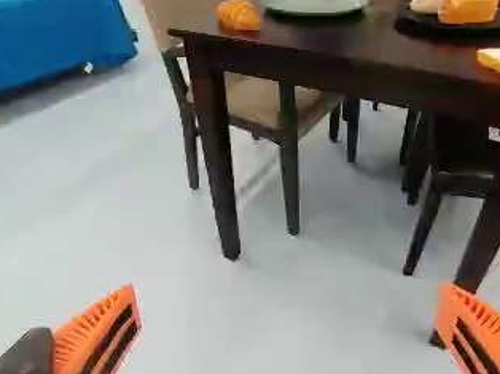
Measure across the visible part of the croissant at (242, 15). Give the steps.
Real span ~ 8.9 cm
Endpoints: (217, 15), (258, 15)
Span in pixels = 258 - 217 = 41 px
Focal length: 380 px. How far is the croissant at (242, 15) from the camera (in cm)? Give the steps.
Depth = focal length * real span / span in pixels = 380 * 8.9 / 41 = 82.5 cm
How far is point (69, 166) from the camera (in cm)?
169.0
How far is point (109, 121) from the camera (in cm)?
199.1
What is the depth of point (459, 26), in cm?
77.4
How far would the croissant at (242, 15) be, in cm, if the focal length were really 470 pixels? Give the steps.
Depth = focal length * real span / span in pixels = 470 * 8.9 / 41 = 102.0 cm
